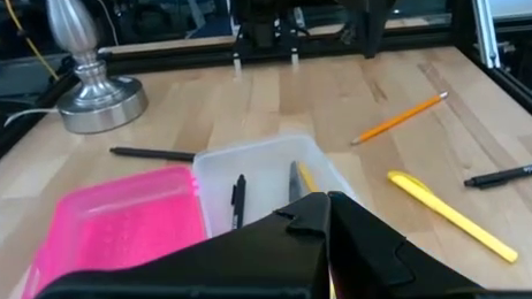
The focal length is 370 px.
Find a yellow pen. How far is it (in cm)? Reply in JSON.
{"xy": [399, 177], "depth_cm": 39.2}
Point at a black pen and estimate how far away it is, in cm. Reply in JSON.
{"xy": [488, 181], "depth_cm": 38.0}
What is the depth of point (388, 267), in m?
0.06
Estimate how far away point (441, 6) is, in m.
0.72
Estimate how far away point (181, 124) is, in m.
0.55
